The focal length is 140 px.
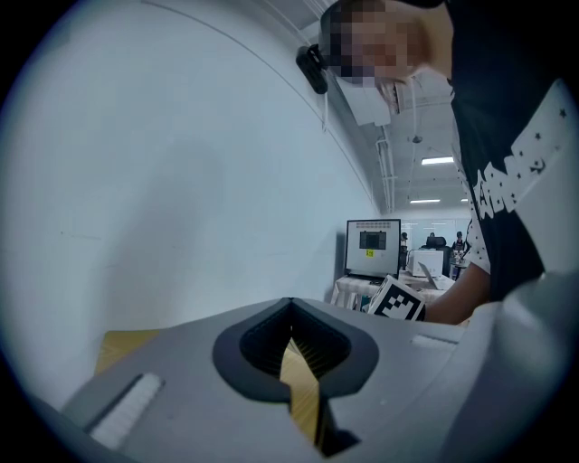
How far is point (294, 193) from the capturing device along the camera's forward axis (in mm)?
724

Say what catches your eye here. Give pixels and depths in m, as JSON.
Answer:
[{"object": "monitor", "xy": [373, 247], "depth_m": 0.912}]

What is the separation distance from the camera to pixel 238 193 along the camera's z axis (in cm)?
47.9

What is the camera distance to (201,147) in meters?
0.364

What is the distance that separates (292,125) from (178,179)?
73.2cm

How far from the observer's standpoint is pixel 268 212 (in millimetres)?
587

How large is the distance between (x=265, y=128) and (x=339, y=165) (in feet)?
3.286

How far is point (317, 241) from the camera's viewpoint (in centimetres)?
90.3

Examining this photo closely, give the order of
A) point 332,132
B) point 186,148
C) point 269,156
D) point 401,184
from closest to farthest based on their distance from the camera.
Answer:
point 186,148
point 269,156
point 332,132
point 401,184

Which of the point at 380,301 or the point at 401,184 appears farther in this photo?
the point at 401,184

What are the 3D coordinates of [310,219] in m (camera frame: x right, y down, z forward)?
(0.128, -0.069, 0.839)

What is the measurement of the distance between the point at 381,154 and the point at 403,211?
14.132 feet

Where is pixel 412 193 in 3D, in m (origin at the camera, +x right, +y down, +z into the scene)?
(4.837, -1.481, 4.234)

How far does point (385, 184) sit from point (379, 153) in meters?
1.552

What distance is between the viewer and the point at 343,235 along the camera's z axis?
129.8cm

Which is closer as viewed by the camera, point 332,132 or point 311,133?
point 311,133

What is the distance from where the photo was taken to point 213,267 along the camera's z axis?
1.324 feet

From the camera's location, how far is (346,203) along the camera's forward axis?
140.0 cm
